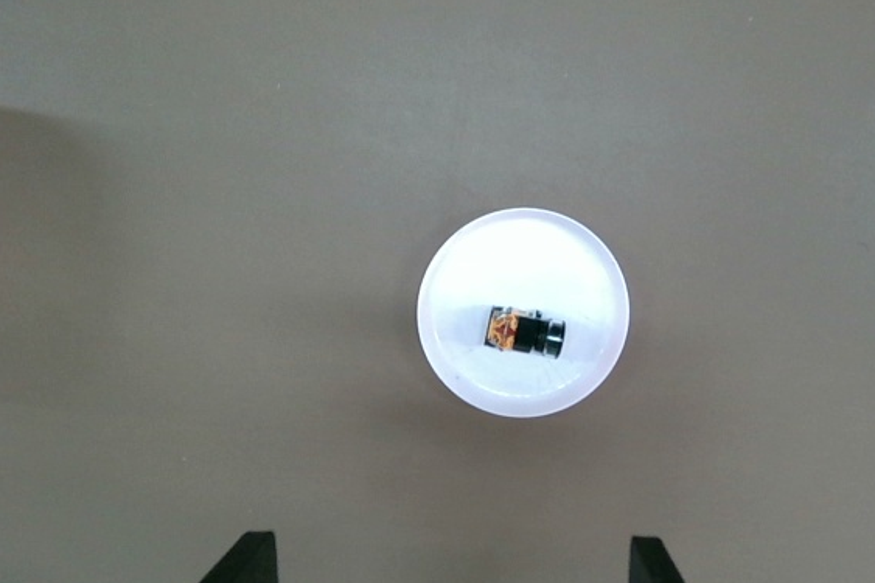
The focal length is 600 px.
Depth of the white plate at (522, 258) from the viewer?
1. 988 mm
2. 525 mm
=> 2
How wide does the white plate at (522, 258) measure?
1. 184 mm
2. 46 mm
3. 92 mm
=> 1
